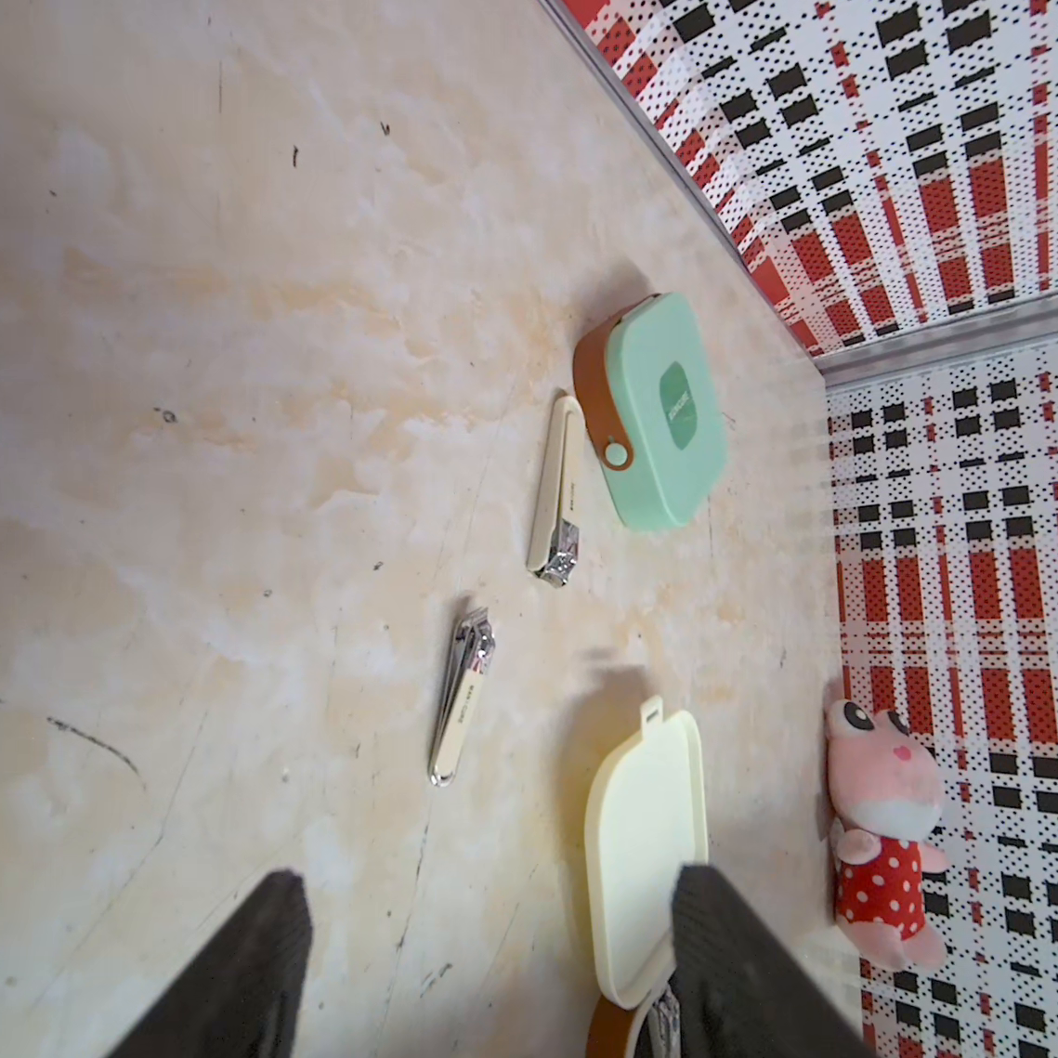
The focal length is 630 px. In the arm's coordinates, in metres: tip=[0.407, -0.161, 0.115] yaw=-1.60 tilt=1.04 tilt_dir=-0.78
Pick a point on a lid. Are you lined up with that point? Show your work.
Lid: pixel (643, 814)
Where the gripper would land if it went straight down: (190, 818)
Gap right in the picture ≈ 0.237 m
Gap up in the picture ≈ -0.031 m
Picture right, in the arm's axes = (cos(yaw), sin(yaw)) = (cos(-1.60), sin(-1.60)) = (-0.029, -1.000)
Picture up, in the arm's axes = (-sin(yaw), cos(yaw)) = (1.000, -0.029)
Move = gap right × picture right + gap up × picture up = 0.237 × (-0.029, -1.000) + (-0.031) × (1.000, -0.029) = (-0.038, -0.236) m
Goal = tip + move = (0.407, -0.161) + (-0.038, -0.236) = (0.369, -0.397) m
Distance to move = √((-0.038)² + (-0.236)²) = 0.239 m
Lined up (within 0.02 m)? 0.239 ≥ 0.02, so no
